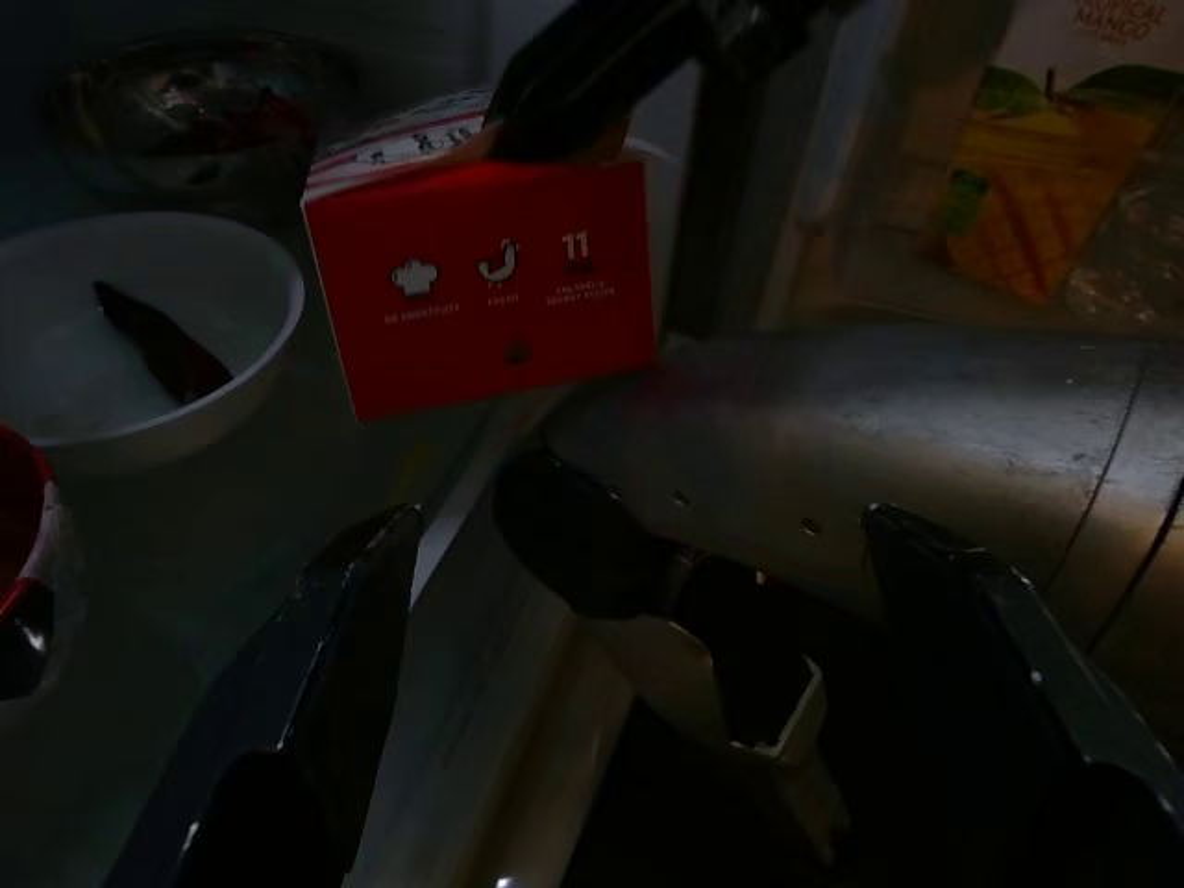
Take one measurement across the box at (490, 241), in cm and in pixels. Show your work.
Physical span ≈ 9.5 cm
Endpoints: (320, 275), (645, 212)
Apparent span = √((645 - 320)² + (275 - 212)²) = 331 px
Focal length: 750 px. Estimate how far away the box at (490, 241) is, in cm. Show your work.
Distance from the camera = focal length × physical span / apparent span = 750 × 9.5 / 331 = 21.5 cm
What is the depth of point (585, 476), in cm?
28.4
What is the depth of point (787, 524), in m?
0.227
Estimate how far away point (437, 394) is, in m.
0.239
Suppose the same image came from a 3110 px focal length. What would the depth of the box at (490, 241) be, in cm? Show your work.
Distance from the camera = focal length × physical span / apparent span = 3110 × 9.5 / 331 = 89.3 cm
